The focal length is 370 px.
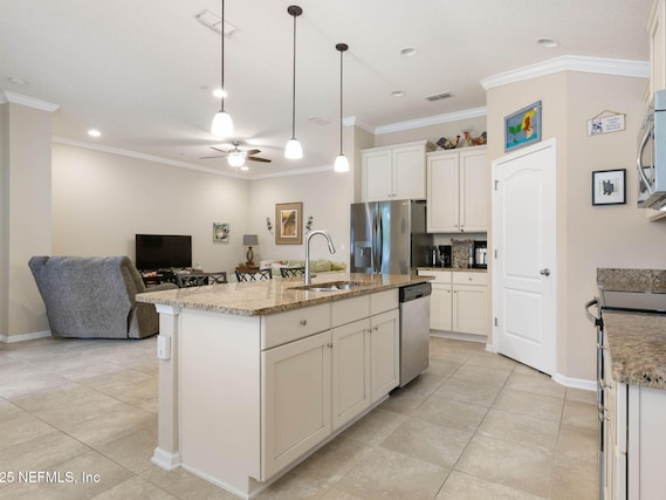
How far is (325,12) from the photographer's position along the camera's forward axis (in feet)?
9.21

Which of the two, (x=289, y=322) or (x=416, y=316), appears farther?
(x=416, y=316)

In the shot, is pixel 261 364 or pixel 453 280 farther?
pixel 453 280

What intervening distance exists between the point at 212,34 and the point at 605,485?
12.3 ft

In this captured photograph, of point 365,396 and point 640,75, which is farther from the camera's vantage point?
point 640,75

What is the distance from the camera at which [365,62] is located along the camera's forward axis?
3583mm

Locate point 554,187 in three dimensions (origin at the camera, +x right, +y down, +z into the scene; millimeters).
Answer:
(1958, -548, 3238)

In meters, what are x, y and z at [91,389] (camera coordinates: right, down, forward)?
(-1.94, 1.12, 3.08)

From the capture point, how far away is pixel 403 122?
207 inches

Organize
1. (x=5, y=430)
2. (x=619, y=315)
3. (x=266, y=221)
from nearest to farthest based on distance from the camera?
(x=619, y=315) < (x=5, y=430) < (x=266, y=221)

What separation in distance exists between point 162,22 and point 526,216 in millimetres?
3571

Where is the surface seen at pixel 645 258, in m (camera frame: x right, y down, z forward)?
(2.49, 0.07, 2.89)

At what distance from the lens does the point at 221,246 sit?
8725mm

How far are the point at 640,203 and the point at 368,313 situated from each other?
66.3 inches

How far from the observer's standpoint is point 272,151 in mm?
7098

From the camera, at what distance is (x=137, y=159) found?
7192 mm

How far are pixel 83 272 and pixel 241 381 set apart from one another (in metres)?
3.62

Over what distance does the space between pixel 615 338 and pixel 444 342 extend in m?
3.60

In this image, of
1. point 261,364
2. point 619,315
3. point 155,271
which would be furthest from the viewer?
point 155,271

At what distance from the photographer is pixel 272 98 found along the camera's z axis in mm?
4528

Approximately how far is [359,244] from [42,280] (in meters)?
3.82

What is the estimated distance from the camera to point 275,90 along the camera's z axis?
169 inches

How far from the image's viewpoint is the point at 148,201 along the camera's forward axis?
24.1 ft
